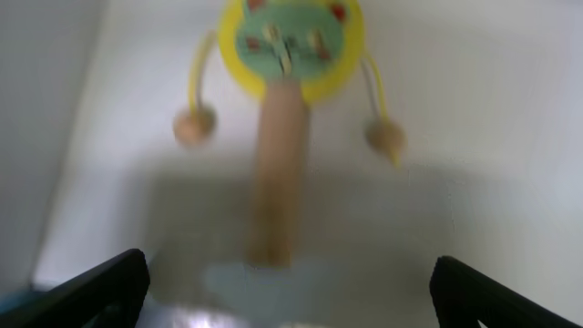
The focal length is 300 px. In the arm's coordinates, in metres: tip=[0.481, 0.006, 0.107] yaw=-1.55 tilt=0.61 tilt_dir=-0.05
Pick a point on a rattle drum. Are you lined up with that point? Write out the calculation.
Rattle drum: at (288, 55)
Going straight down, the gripper lands at: (288, 249)
Offset right in the picture ≈ -0.002 m
Offset up in the picture ≈ 0.073 m
Picture right, in the arm's axes = (cos(yaw), sin(yaw)) = (cos(-1.55), sin(-1.55)) = (0.021, -1.000)
Picture up, in the arm's axes = (-sin(yaw), cos(yaw)) = (1.000, 0.021)
Move = offset right × picture right + offset up × picture up = -0.002 × (0.021, -1.000) + 0.073 × (1.000, 0.021) = (0.073, 0.004) m
Target = tip + move = (0.481, 0.006) + (0.073, 0.004) = (0.554, 0.010) m
Length of the move = √(0.073² + 0.004²) = 0.073 m
Lined up (within 0.02 m)? 0.073 ≥ 0.02, so no
